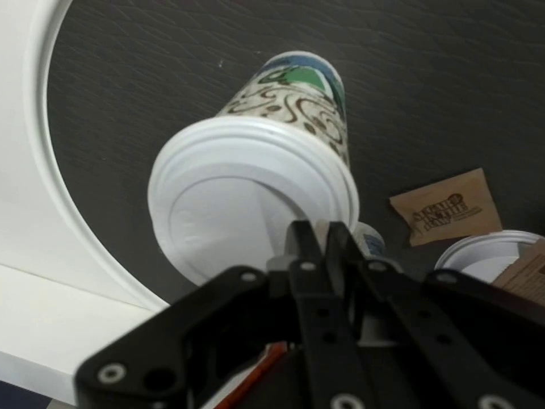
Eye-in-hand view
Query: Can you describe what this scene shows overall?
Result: A black gripper reaches in from the bottom of the view toward a patterned paper cup with a white lid. A small brown packet and another white-rimmed item sit to the right on a dark surface. A white curved edge runs along the left side.
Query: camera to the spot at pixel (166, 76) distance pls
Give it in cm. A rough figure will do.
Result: I'd say 29 centimeters.
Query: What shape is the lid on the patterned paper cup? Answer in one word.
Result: Round
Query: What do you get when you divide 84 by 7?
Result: Dividing 84 by 7 gives 12.
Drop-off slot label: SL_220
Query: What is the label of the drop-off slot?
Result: SL_220
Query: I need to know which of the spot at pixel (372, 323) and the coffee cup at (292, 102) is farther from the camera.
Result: It would be the coffee cup at (292, 102).
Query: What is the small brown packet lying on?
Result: A dark grey surface
